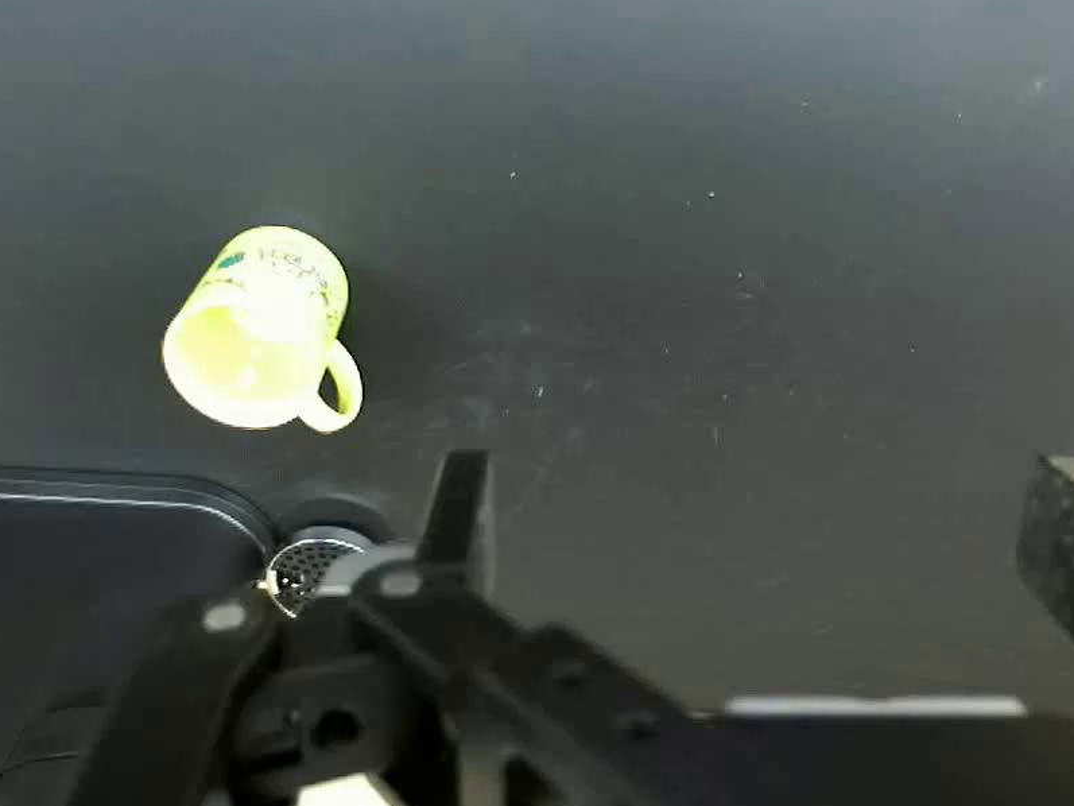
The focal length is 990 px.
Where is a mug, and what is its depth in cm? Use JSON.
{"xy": [254, 348], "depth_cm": 61.6}
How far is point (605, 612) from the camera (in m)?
0.810
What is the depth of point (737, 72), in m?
0.562
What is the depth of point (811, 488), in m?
0.737
